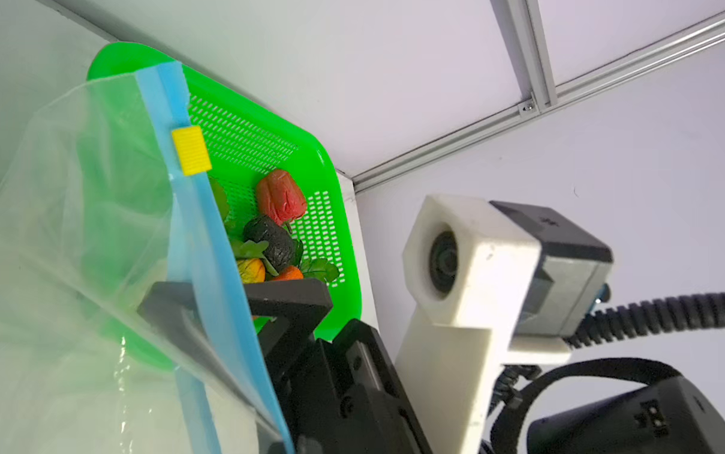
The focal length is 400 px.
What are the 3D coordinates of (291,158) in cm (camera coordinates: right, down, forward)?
(-10.6, -9.3, 57.7)

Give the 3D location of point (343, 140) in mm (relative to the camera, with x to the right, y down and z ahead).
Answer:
(-43, -155, 784)

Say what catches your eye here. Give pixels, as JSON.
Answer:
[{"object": "zipper", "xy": [194, 230]}]

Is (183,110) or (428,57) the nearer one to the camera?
(183,110)

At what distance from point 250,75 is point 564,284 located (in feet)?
1.74

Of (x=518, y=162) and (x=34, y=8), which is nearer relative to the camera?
(x=34, y=8)

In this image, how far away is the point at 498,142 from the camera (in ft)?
2.77

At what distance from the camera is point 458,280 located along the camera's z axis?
0.389ft

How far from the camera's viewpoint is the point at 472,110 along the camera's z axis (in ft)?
2.60

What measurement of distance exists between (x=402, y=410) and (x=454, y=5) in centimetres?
51.9

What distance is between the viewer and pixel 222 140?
1.555 ft

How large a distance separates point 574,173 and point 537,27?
0.29 meters

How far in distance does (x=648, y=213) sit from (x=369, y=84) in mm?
484

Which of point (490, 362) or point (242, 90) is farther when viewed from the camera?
point (242, 90)

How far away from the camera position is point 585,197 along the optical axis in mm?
769

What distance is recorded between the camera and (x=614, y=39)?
69.7 cm

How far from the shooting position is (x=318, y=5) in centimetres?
48.4

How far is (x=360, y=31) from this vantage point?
0.54 meters
